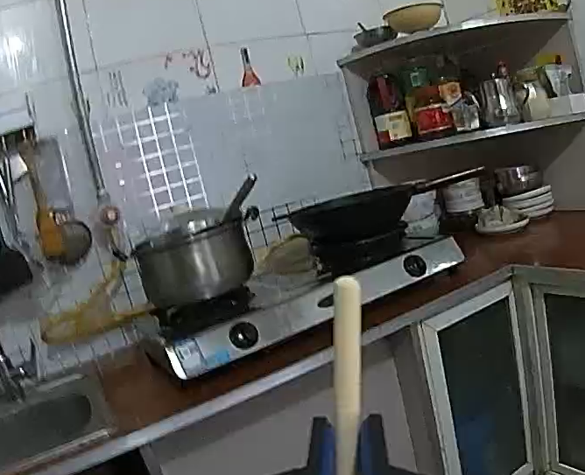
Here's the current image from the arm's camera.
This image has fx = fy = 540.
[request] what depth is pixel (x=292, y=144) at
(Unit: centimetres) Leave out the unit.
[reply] 162.2
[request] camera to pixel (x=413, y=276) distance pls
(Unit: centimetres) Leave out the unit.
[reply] 116.9
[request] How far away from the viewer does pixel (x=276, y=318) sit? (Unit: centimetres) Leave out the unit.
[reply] 102.7
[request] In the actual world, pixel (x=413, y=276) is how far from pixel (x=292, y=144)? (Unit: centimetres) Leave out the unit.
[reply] 64.2
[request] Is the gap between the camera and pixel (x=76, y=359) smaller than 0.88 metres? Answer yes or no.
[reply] No.
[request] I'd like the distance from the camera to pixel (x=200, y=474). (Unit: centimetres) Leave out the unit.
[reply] 91.8
